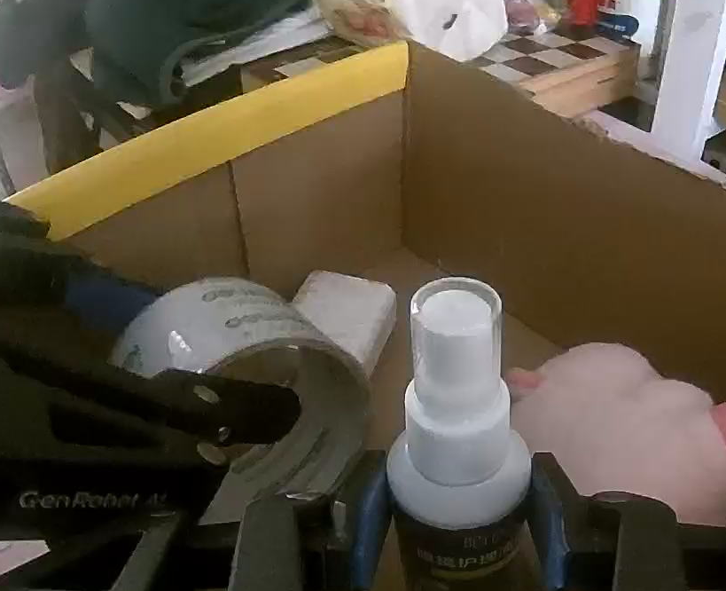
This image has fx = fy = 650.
distance from camera to the small spray bottle = 4 inches.
the tape roll @ [246, 341] range from camera = 7 inches.
camera-to-point [74, 30] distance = 24 inches.
Euclidean point [559, 446]–point [440, 408] = 4 inches.
